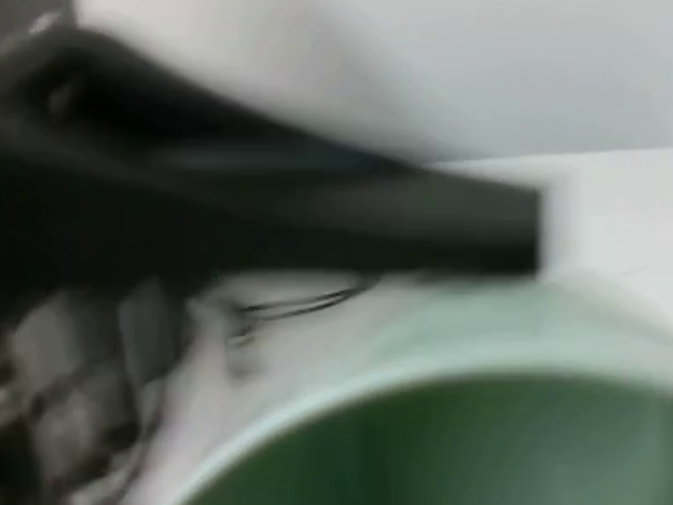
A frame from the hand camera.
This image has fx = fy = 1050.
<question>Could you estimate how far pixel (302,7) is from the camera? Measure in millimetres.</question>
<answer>741mm.</answer>
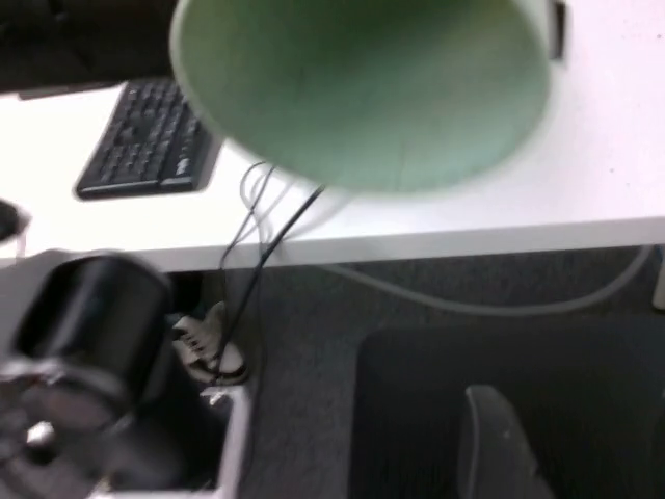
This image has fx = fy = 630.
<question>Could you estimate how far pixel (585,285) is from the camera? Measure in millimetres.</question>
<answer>1436mm.</answer>
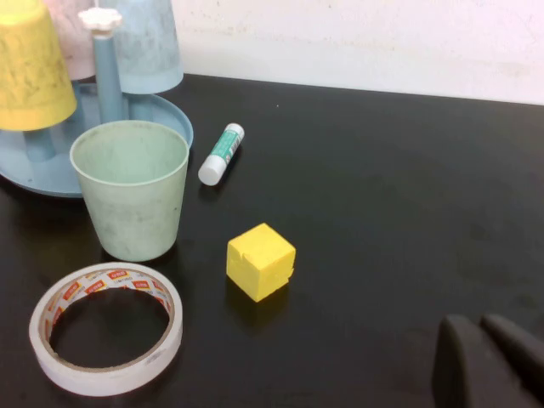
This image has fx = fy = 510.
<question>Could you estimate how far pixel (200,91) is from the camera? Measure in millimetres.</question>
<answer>643mm.</answer>
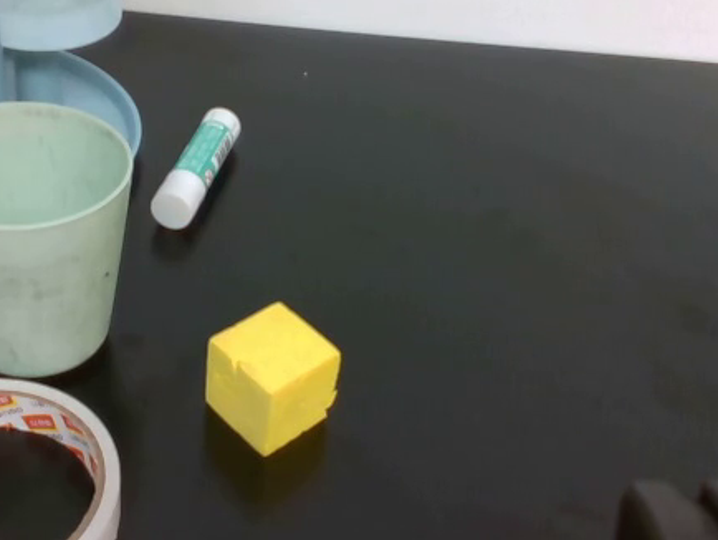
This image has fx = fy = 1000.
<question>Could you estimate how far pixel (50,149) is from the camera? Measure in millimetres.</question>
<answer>403mm.</answer>
